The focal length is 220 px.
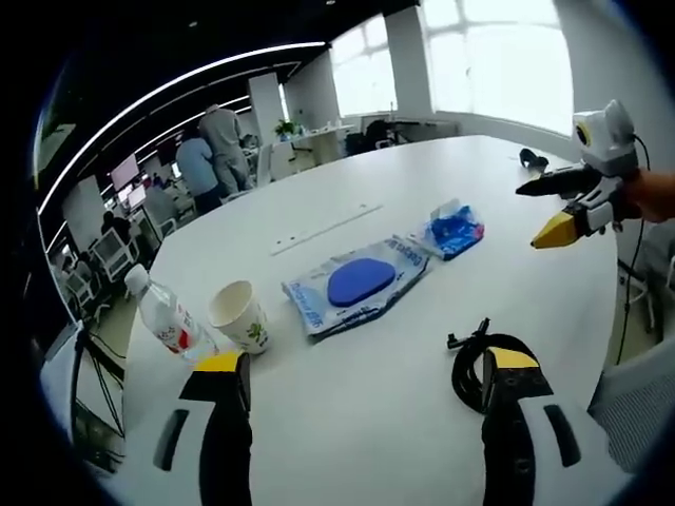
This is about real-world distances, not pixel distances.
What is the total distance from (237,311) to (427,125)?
2464 mm

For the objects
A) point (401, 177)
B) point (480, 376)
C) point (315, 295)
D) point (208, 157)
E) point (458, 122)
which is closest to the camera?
point (480, 376)

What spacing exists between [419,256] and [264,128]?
5672 mm

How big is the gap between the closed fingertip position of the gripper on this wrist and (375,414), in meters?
0.128

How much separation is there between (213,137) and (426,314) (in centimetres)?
262.0

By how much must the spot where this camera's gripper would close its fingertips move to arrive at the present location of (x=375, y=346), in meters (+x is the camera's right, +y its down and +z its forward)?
(0.023, 0.054, 0.132)

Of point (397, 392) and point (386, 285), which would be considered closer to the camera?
point (397, 392)

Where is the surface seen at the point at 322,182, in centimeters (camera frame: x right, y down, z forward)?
(-13.6, -28.2, 77.8)

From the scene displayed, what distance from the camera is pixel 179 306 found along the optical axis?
8.04 inches

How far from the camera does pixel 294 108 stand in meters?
4.872

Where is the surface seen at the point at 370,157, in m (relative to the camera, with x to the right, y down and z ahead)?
(0.054, -0.485, 0.983)

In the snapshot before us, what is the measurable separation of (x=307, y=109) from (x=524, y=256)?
6003 mm

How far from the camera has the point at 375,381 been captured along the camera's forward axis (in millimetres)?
220

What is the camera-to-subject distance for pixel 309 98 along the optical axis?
433.8 cm

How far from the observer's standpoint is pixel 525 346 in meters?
0.203

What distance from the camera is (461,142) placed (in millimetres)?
1152

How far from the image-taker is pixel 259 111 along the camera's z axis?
412.3 centimetres

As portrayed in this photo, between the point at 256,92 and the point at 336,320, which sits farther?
the point at 256,92

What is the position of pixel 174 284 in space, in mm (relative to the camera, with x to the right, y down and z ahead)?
(-476, 63, 427)

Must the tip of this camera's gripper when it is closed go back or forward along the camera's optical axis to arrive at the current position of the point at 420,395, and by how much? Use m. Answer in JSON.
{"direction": "forward", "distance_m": 0.073}

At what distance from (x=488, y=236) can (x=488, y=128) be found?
7.158 ft

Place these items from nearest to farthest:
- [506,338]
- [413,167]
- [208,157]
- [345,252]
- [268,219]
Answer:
1. [506,338]
2. [345,252]
3. [268,219]
4. [413,167]
5. [208,157]

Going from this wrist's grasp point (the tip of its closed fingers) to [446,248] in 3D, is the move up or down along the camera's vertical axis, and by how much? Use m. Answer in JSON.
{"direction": "up", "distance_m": 0.070}

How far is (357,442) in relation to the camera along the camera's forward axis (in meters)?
0.167

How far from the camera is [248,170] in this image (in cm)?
225.9

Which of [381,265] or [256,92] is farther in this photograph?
[256,92]

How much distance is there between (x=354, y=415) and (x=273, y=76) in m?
6.333
